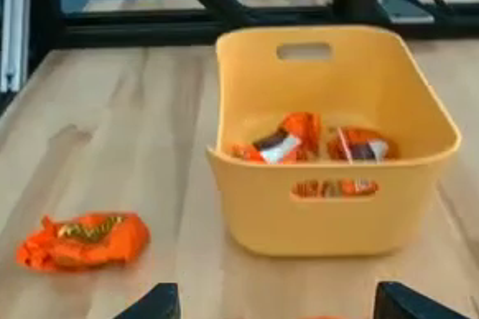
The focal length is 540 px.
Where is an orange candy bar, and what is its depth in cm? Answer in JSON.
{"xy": [91, 240], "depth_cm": 33.1}
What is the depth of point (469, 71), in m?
0.545
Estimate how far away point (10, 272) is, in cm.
33.5
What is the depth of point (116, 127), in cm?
47.7
